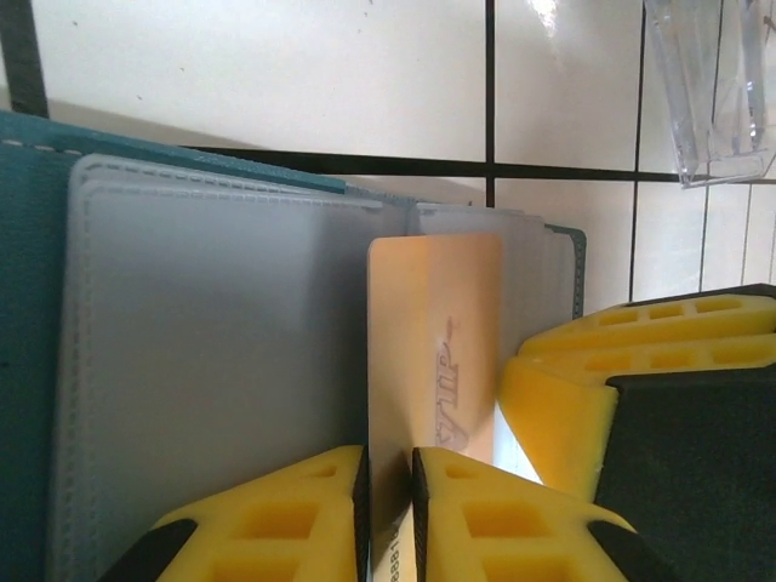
Does the extended centerline of the gripper come within 8.2 millimetres of the tan card at (434, 352)? (yes/no) No
What advance is still needed to bring the fingertips level with the tan card at (434, 352)? ~13 millimetres
